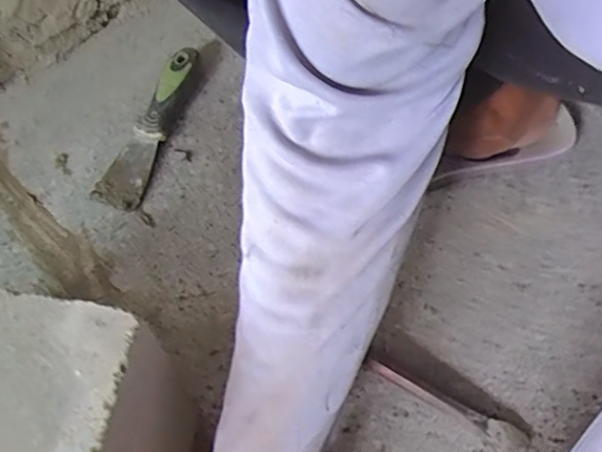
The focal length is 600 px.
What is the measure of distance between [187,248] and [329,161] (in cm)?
26.4

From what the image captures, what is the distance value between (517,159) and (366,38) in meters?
0.361

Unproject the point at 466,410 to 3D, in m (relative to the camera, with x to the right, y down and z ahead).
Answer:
(0.121, 0.135, 0.441)

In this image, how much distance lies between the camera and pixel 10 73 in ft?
1.982

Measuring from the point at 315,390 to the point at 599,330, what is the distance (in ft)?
0.928

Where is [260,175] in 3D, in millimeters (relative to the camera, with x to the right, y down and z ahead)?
(-21, -26, 307)

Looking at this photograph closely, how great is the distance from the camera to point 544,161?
0.556 metres

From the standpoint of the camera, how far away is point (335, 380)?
324 millimetres

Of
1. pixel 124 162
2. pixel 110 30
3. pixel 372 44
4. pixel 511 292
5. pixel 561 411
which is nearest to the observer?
pixel 372 44

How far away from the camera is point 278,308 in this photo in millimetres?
305

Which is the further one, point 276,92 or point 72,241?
point 72,241

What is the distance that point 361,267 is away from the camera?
303mm

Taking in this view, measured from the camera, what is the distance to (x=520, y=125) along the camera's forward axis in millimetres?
524

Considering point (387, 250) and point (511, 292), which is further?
point (511, 292)

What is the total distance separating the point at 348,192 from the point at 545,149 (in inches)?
13.22

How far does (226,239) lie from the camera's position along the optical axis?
525 millimetres

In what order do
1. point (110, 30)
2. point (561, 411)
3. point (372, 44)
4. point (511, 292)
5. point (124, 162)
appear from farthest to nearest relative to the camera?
point (110, 30) → point (124, 162) → point (511, 292) → point (561, 411) → point (372, 44)

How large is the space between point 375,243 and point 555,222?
0.977 ft

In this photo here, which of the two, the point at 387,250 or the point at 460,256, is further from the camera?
the point at 460,256

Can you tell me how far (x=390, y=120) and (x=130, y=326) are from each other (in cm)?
15.7

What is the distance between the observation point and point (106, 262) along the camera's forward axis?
516 millimetres

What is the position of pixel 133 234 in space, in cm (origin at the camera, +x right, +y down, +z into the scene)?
(-14.9, 0.7, 53.0)

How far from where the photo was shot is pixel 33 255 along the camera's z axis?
51.7 centimetres
